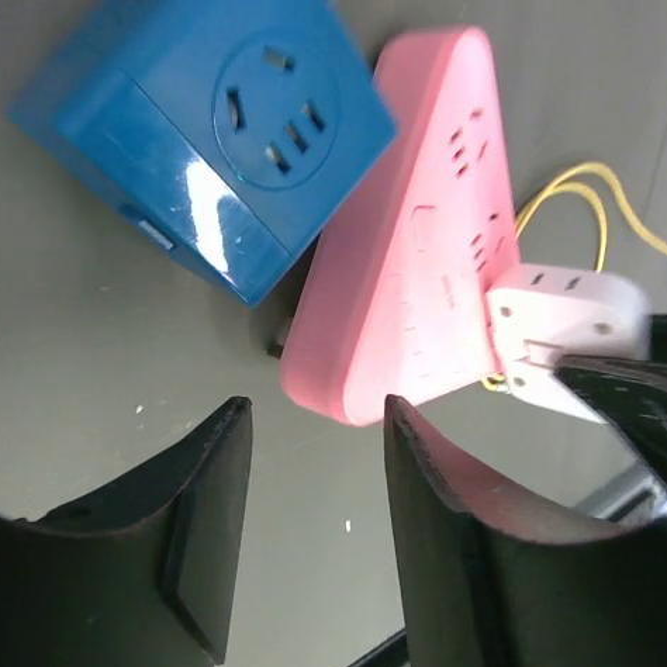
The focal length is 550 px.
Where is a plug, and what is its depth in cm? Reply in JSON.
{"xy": [566, 301], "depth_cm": 19.3}
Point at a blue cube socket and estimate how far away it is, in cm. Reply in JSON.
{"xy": [221, 141], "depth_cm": 11.2}
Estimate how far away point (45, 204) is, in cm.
15.1
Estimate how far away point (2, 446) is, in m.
0.167
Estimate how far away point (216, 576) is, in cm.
10.8
